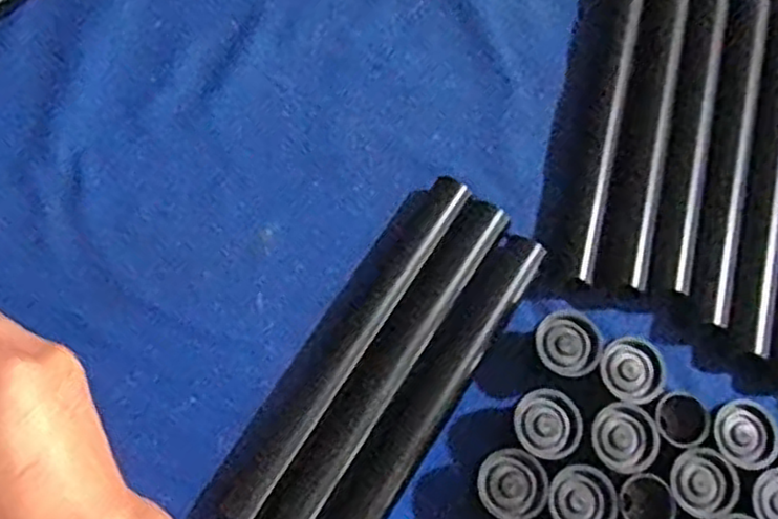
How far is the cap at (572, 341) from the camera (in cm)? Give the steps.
Opposite edges: (534, 345), (602, 345)
Physical span ≈ 3.7 cm
Span in the image = 602 − 534 = 68 px
Focal length ≈ 730 px
Distance from the camera = focal length × physical span / span in the image = 730 × 3.7 / 68 = 39.7 cm
